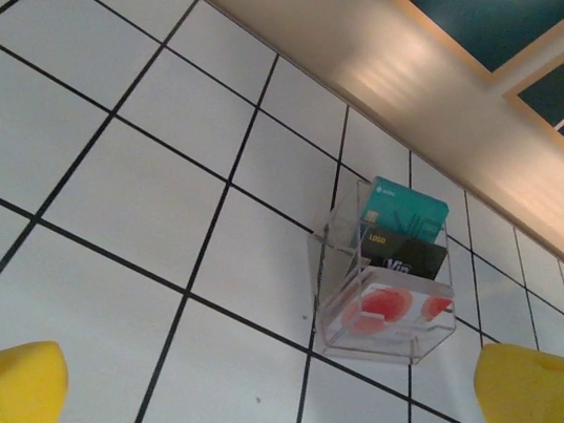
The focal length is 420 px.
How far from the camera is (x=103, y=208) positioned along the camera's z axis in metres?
0.259

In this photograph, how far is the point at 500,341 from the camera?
43.8cm

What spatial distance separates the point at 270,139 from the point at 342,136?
10.2cm

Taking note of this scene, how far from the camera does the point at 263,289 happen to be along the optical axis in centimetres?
29.9

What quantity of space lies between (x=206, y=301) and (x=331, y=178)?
0.189 meters

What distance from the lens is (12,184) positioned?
0.233 metres

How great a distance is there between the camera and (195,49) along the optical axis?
1.246ft

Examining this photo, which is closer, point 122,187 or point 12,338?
point 12,338

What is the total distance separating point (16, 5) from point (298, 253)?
0.279 metres

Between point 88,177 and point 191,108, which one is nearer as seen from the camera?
point 88,177

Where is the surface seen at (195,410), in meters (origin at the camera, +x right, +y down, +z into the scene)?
(-0.049, 0.114, 0.234)

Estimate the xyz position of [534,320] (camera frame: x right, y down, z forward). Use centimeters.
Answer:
(29.7, 12.9, 49.8)

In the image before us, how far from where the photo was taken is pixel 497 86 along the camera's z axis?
480 mm

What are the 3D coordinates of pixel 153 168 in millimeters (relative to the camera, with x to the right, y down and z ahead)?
(-92, -31, 294)

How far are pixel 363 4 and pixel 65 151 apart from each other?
338 mm

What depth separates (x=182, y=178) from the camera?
11.97 inches

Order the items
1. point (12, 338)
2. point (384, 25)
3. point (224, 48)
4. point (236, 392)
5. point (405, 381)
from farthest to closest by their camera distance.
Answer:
point (384, 25), point (224, 48), point (405, 381), point (236, 392), point (12, 338)

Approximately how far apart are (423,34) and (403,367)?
0.340 metres

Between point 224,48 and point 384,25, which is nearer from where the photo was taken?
point 224,48

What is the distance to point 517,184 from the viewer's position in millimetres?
575

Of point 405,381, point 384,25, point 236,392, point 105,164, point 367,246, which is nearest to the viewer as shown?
point 236,392

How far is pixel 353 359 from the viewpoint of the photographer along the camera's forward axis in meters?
0.316

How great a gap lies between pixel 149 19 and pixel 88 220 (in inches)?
8.31
